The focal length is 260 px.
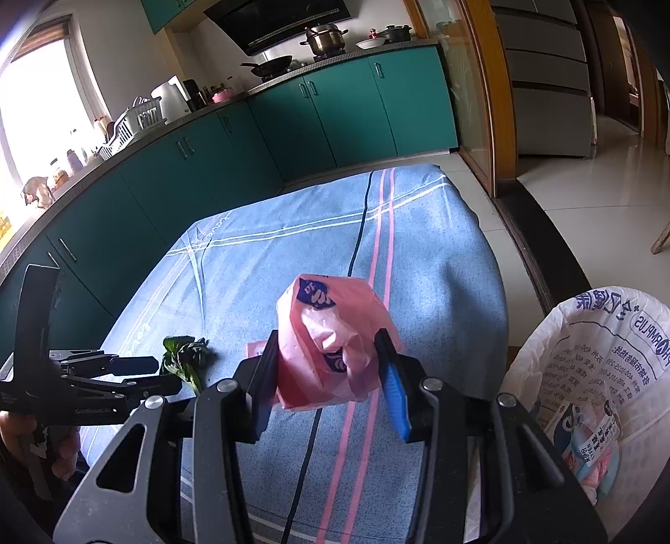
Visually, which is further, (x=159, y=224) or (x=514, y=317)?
(x=159, y=224)

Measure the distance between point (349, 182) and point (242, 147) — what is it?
1.28 m

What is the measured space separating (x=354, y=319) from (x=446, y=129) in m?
1.71

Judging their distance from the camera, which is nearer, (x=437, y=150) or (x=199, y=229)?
(x=199, y=229)

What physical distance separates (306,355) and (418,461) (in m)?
0.09

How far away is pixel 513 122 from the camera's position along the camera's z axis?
0.85 meters

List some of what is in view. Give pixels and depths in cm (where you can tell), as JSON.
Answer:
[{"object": "cabinets", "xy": [335, 109], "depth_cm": 138.2}, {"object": "wilted greens", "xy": [186, 360], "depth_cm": 19.7}, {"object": "blue-clothed table", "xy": [419, 251], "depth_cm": 21.7}, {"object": "bright window", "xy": [38, 117]}]

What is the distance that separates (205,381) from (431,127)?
171.0cm

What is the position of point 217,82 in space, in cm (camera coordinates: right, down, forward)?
(-100.6, -166.3, 163.9)

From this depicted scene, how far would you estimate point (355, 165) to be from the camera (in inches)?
65.12

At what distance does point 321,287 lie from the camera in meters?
0.11

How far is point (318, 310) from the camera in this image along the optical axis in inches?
3.85

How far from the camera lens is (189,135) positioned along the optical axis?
0.96 meters

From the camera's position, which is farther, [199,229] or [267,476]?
[199,229]

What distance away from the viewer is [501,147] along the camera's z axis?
940 mm

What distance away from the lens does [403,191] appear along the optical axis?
27.6 centimetres

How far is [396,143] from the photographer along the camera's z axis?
1485 millimetres

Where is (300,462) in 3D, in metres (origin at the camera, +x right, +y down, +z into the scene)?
(-0.019, 0.117, 0.125)
